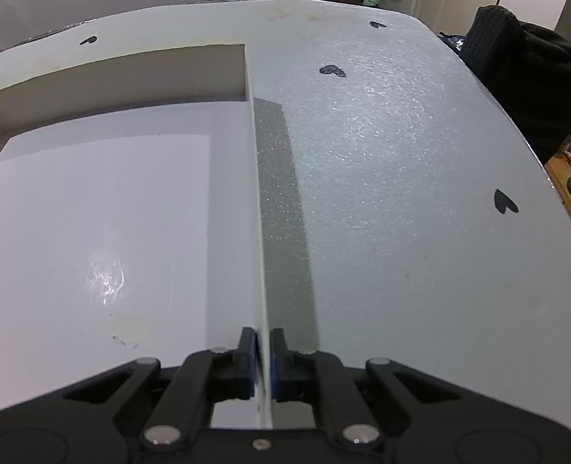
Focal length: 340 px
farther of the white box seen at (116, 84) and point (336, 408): the white box seen at (116, 84)
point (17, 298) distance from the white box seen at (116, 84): 198 mm
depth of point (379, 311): 182 mm
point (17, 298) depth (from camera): 164 mm
